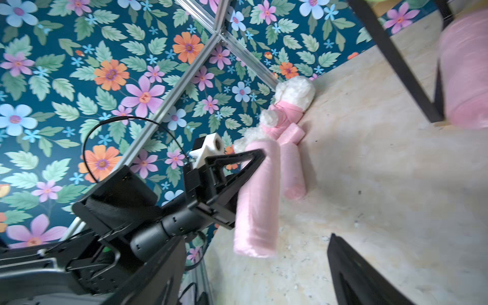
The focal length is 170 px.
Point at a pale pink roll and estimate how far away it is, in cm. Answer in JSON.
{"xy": [258, 199], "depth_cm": 18.5}
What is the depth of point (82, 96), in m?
0.564
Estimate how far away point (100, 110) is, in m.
0.580
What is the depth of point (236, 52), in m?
0.727
